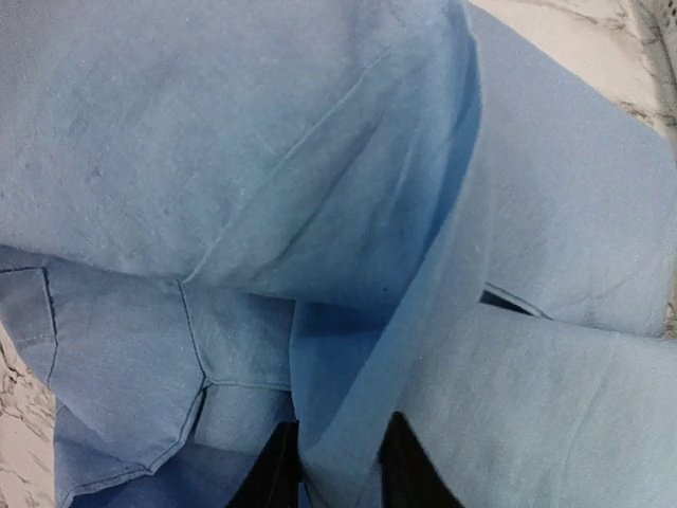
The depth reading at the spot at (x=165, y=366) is 13.1 cm.
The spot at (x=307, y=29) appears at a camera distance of 12.7 cm.
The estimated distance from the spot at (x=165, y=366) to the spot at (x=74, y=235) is 6.2 cm.
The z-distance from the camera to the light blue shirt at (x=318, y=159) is 12.3 cm.
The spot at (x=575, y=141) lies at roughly 15.2 cm from the camera.
